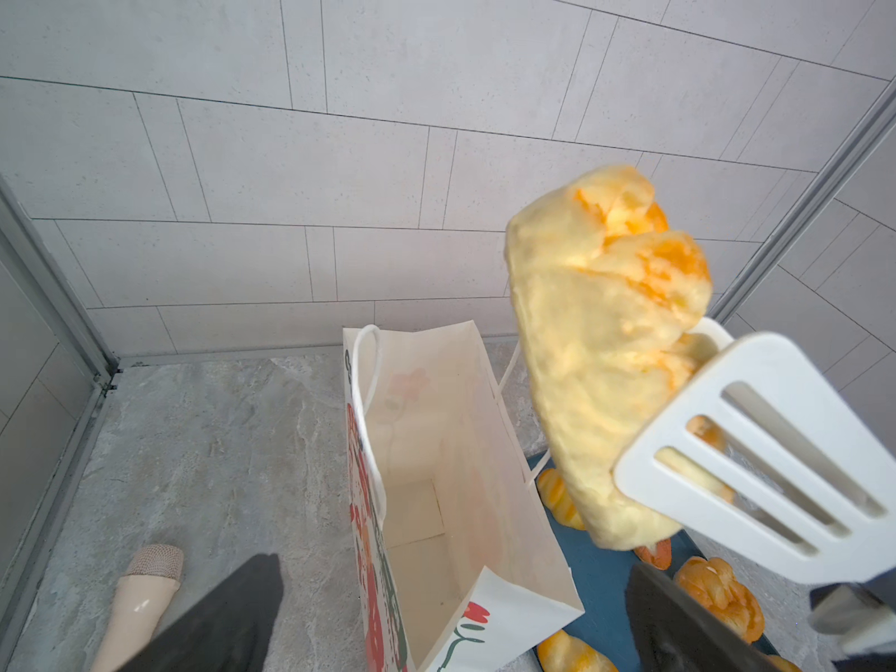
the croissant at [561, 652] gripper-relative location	11.0 cm to the right; 32.9 cm down; 15.0 cm forward
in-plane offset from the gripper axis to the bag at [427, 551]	2.9 cm to the left; 30.0 cm down
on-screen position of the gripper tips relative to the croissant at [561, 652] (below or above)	above
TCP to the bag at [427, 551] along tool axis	23.7 cm
